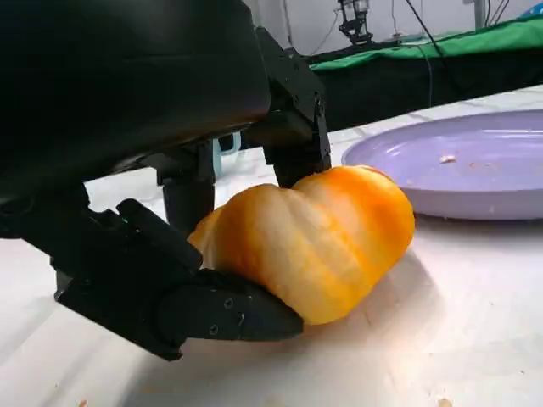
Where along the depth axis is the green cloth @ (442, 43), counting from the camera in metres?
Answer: 0.761
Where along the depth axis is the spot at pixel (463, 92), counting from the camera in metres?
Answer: 0.777
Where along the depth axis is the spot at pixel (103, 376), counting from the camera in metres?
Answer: 0.135
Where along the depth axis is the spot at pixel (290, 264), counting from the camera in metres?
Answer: 0.106
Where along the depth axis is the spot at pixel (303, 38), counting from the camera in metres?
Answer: 1.512
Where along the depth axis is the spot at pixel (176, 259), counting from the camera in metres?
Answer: 0.087
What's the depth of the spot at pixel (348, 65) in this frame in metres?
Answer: 0.771
